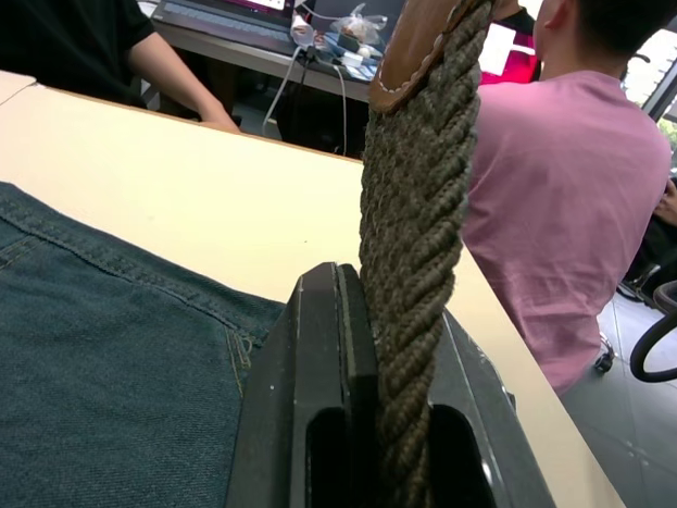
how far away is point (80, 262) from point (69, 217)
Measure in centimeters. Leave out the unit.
4.2

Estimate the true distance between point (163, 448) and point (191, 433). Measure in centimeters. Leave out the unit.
1.2

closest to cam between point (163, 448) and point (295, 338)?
point (295, 338)

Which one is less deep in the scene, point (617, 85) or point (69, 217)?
point (69, 217)

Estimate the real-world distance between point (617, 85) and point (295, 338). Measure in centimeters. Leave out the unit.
84.0

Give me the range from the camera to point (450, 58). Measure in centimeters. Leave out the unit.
6.2

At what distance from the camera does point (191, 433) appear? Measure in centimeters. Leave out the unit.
17.8

